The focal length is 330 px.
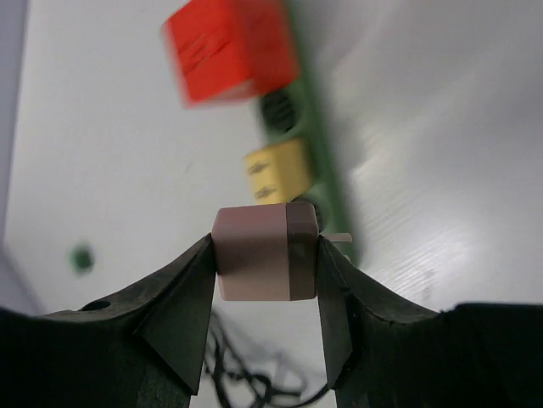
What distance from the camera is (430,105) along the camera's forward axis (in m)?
0.233

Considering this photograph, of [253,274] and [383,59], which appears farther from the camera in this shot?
[383,59]

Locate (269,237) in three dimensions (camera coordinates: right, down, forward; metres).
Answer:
(-0.004, 0.014, 0.138)

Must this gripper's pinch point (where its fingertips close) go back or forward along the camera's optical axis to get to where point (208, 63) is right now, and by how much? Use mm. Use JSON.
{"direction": "forward", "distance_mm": 62}

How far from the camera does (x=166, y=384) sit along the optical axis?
0.264 feet

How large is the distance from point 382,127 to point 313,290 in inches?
6.28

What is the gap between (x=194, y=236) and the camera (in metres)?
0.423

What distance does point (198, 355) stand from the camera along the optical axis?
10.9 centimetres

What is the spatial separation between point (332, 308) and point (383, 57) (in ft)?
0.684

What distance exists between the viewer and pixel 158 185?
435 millimetres

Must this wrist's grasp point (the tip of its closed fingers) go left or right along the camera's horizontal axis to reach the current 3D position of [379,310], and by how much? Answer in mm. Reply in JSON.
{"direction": "right", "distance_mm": 26}

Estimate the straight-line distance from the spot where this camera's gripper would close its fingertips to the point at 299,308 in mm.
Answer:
230

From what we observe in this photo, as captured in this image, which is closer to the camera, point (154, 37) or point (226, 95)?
point (226, 95)

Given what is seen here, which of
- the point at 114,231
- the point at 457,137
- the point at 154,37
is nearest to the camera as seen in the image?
the point at 457,137

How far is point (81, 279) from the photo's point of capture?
2.182ft

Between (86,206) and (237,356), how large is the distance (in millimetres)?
359

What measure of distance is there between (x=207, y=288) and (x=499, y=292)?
0.226 metres

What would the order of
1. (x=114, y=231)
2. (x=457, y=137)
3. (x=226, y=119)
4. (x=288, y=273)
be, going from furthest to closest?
(x=114, y=231) → (x=226, y=119) → (x=457, y=137) → (x=288, y=273)

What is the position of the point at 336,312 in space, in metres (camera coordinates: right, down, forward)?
(0.015, 0.029, 0.087)

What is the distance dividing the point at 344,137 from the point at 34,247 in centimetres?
81.1

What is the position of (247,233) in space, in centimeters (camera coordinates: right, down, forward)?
(-1.3, 1.3, 13.8)

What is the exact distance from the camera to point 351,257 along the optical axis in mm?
291

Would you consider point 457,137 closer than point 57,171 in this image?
Yes

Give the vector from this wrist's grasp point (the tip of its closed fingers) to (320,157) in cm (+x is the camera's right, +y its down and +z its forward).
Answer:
(3.9, -5.4, 11.6)

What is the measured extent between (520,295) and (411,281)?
7.4cm

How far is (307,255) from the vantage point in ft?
0.460

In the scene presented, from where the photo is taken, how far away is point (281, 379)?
40.4 cm
